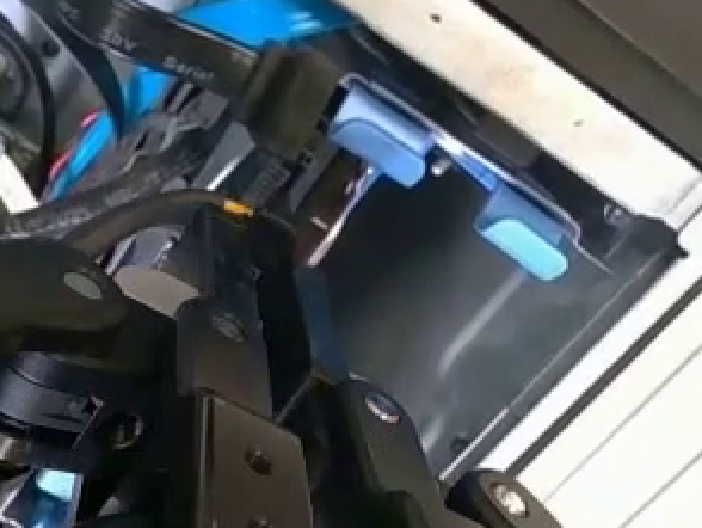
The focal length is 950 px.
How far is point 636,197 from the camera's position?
156 mm

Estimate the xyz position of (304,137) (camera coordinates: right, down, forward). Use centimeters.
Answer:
(-0.6, -1.7, 12.7)

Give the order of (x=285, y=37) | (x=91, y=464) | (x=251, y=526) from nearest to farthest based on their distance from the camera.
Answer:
(x=251, y=526) < (x=91, y=464) < (x=285, y=37)

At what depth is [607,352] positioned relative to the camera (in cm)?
17.2

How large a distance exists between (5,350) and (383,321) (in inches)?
6.13

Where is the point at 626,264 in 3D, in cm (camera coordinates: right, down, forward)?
(4.7, 0.0, 17.2)

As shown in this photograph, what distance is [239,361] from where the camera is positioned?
0.115m

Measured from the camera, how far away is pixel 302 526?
8.9cm

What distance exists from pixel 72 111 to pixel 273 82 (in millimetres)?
183

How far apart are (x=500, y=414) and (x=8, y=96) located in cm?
18.6

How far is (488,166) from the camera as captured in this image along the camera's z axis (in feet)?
0.542

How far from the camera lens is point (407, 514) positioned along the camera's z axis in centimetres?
10.2

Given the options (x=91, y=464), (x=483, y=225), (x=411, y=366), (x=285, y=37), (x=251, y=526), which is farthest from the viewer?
(x=411, y=366)

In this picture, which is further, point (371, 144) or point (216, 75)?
point (371, 144)

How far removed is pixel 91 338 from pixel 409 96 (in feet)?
0.252

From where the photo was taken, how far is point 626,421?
0.392 meters

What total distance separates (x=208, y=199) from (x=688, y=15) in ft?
0.253

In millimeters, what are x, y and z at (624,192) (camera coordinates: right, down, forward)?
(42, -11, 155)

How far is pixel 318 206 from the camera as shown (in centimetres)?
16.9

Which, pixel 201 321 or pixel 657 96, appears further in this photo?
pixel 657 96

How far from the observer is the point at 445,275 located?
9.13 inches

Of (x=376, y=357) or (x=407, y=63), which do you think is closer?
(x=407, y=63)
